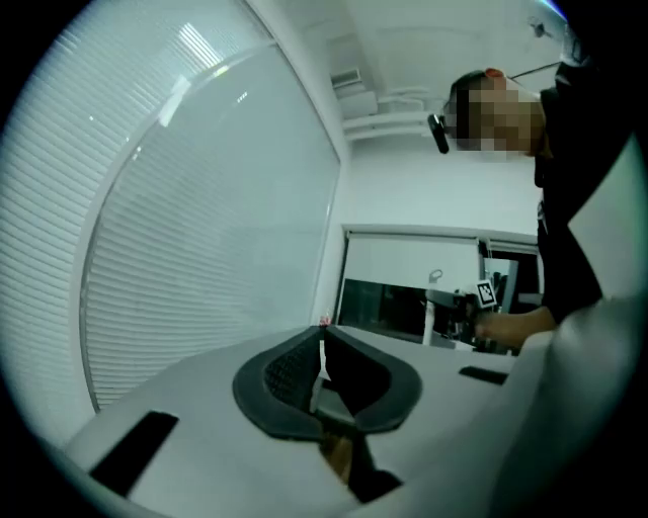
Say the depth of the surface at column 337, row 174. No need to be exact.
That's 1.34 metres.

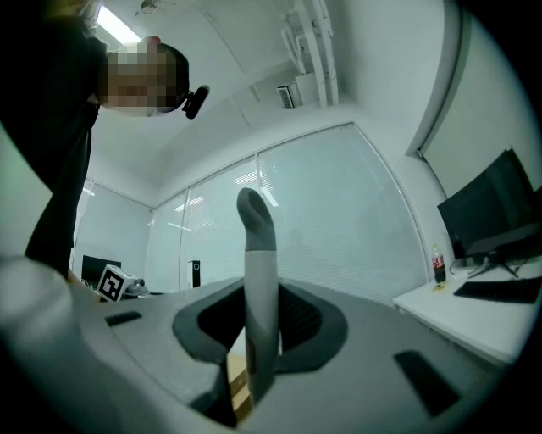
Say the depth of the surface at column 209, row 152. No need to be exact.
That's 1.80 metres.

